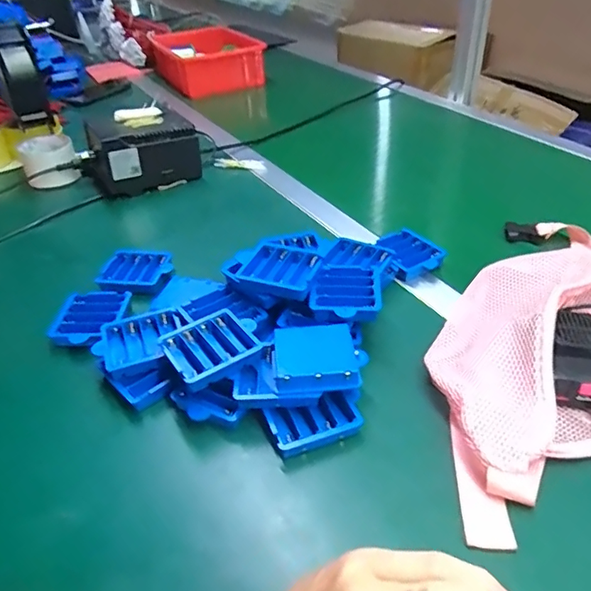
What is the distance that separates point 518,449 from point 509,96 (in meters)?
1.279

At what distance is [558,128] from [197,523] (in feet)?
4.361

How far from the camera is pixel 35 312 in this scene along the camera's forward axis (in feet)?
1.917

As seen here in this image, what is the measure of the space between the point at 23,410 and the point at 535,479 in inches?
16.74

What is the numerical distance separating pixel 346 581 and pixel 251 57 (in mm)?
1052

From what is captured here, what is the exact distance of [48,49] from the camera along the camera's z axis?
3.468 feet

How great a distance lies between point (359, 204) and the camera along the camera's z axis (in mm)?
1214

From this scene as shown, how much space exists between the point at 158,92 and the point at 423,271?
34.80 inches

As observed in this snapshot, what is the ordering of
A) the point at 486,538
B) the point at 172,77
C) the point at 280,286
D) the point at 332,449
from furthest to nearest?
the point at 172,77 > the point at 280,286 > the point at 332,449 > the point at 486,538

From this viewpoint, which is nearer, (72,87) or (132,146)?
(132,146)

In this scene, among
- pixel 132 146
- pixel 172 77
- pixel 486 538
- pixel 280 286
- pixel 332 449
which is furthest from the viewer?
pixel 172 77

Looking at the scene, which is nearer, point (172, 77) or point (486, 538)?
point (486, 538)

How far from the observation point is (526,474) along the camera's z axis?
0.355 metres

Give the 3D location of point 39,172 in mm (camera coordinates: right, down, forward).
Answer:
(-372, -178, 744)

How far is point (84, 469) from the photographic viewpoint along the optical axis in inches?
15.83

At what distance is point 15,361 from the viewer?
0.504m

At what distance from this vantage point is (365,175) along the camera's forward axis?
118.4cm

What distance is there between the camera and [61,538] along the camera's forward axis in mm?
359

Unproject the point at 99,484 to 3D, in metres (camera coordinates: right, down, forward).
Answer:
(-0.149, 0.144, 0.390)

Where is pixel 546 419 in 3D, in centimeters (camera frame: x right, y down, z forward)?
(18.3, 9.0, 37.3)

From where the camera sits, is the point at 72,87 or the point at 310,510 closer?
the point at 310,510

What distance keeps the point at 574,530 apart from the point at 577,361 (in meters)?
0.126

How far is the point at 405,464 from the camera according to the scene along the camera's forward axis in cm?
38.7
